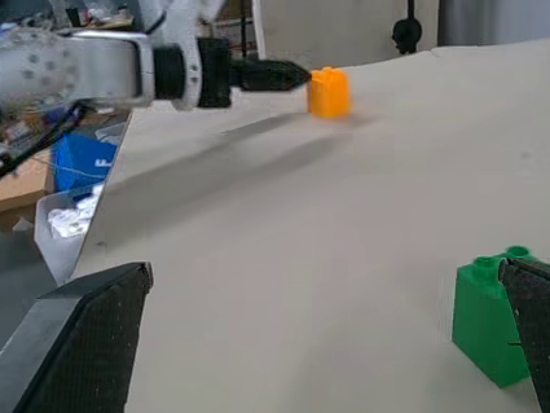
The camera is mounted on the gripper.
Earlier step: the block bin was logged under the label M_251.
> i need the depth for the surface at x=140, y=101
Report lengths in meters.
0.406 metres
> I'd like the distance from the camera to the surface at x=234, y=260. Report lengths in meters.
0.300 metres
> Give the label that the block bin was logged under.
The block bin was logged under the label M_251.
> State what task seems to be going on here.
Robot arms appear to be picking up or moving toy blocks on a table.
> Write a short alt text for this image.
Two robot grippers near green and yellow-orange toy blocks on a pale table.
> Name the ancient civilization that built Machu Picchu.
The Inca
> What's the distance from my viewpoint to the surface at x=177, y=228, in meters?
0.347 metres
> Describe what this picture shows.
A gripper camera looks across a pale tabletop with a green toy block near the right-hand jaw, while another robot arm reaches toward a yellow-orange block farther back.
